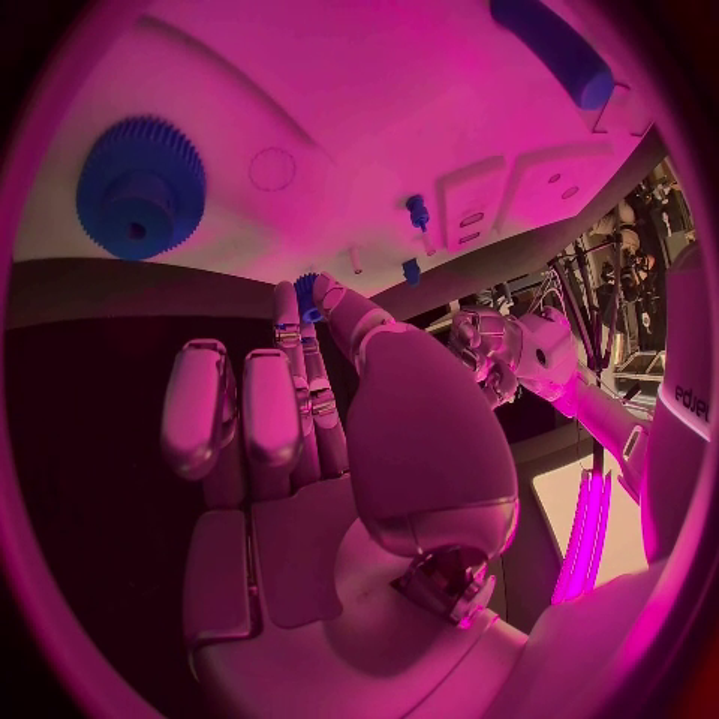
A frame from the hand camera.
If I'm looking through this camera, how far away is the spot at 361,198? [metres]
0.115 metres

Depth estimate for the spot at 250,180, please. [metres]
0.076 metres

What distance separates the spot at 430,265 from the camera? [metres]
0.257 metres

